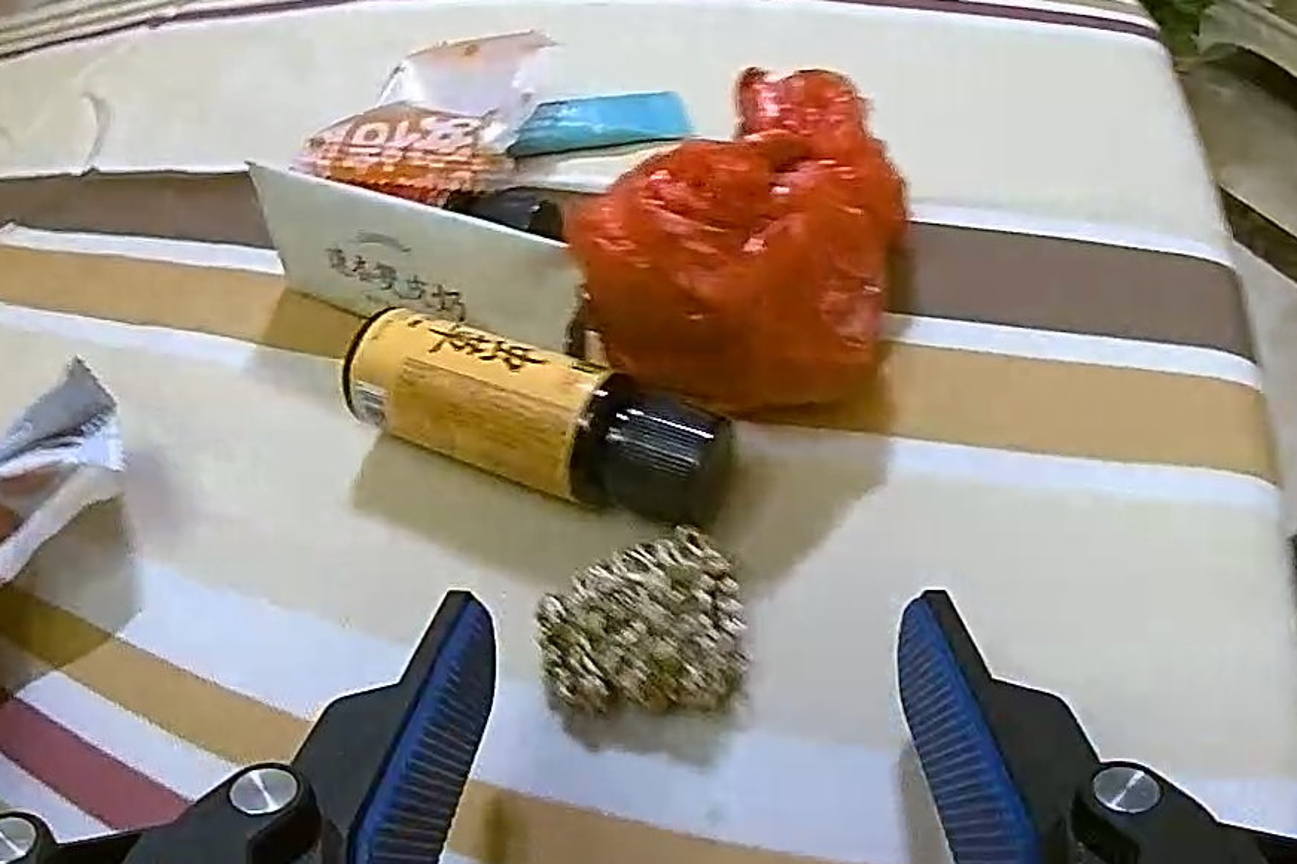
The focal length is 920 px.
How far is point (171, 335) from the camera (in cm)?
19.9
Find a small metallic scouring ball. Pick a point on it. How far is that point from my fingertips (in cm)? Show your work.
Where the fingertips would meet: at (709, 640), depth ≈ 12.9 cm
Small metallic scouring ball: at (647, 639), depth ≈ 13.0 cm
Forward = object depth - fingertip depth = 13.0 - 12.9 = 0.1 cm
Right of the fingertips ≈ -0.9 cm
Down from the fingertips ≈ 0.0 cm
Straight-line distance = sqrt(forward^2 + right^2 + down^2) = sqrt(0.1^2 + (-0.9)^2 + 0.0^2) = 0.9 cm
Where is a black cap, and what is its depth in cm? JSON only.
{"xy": [666, 458], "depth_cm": 14.4}
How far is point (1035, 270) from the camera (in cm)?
19.1
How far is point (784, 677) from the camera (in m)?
0.134
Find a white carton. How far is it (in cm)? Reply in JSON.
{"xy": [416, 267], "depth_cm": 17.3}
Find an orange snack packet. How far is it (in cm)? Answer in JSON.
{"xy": [401, 140], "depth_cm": 19.0}
